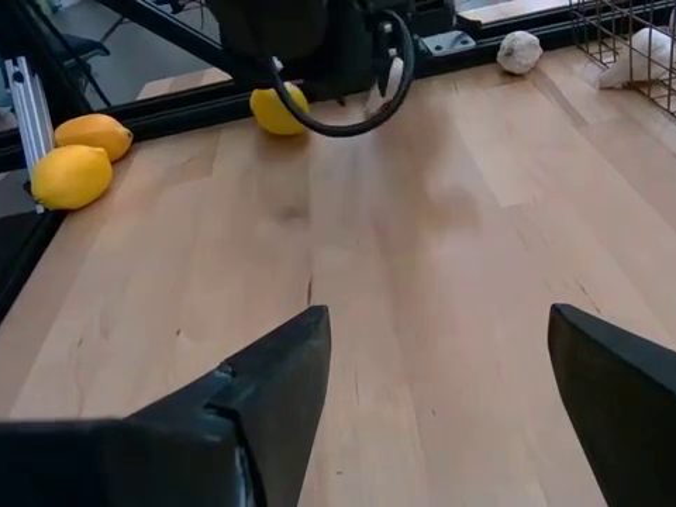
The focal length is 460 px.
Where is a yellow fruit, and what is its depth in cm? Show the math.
Pixel: (72, 173)
Edge pixels: (71, 145), (71, 209)
Size in the image = 209 - 145 = 64 px
Real size ≈ 5.7 cm
Distance = focal length · real size / size in the image = 460 · 5.7 / 64 = 41.0 cm
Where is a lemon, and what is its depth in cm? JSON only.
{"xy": [272, 114], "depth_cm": 44.1}
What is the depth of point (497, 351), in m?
0.246
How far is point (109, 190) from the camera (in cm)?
43.7
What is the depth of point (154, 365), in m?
0.275
